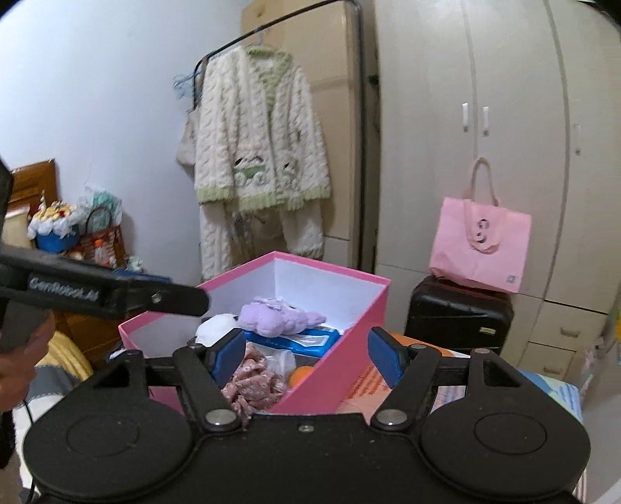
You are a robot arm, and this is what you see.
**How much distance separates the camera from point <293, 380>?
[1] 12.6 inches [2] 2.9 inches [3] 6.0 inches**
[1] 12.6 inches

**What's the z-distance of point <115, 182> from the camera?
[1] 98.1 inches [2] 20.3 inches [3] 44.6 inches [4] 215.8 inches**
[3] 44.6 inches

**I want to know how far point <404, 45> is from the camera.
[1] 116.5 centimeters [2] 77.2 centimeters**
[2] 77.2 centimeters

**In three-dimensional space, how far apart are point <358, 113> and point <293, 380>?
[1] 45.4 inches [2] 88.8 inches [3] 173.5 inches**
[1] 45.4 inches

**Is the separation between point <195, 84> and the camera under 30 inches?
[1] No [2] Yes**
[1] No

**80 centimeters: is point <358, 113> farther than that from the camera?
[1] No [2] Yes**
[2] Yes

